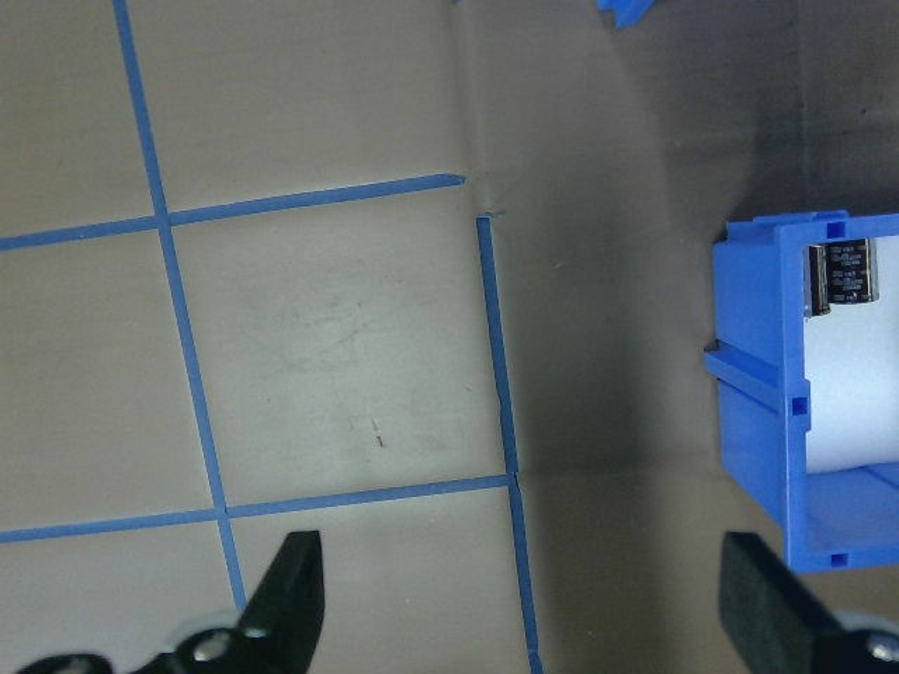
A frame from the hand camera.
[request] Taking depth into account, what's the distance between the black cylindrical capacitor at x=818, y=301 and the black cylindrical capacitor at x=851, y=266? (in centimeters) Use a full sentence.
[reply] The Euclidean distance from the black cylindrical capacitor at x=818, y=301 to the black cylindrical capacitor at x=851, y=266 measures 3.2 cm.
